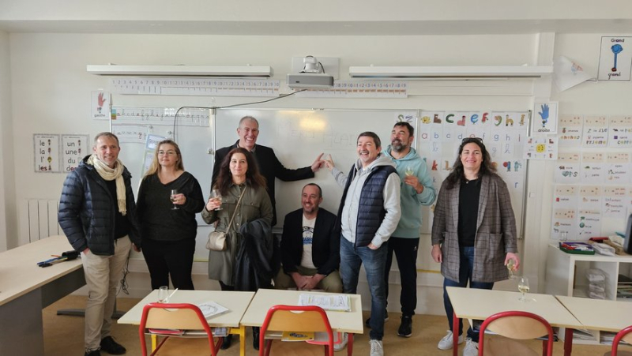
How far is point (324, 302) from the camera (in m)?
2.01
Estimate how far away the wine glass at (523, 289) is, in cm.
199.7
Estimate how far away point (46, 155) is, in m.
3.56
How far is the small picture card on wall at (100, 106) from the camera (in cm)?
351.0
